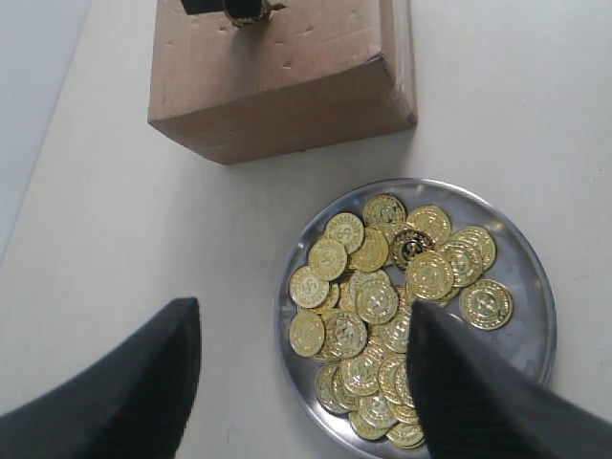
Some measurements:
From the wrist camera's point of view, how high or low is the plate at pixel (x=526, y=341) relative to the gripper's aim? Down 118 millimetres
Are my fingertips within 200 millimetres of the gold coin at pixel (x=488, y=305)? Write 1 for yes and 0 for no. 0
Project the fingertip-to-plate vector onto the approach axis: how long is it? ~159 millimetres
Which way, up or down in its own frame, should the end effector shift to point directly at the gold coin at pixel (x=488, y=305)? Down
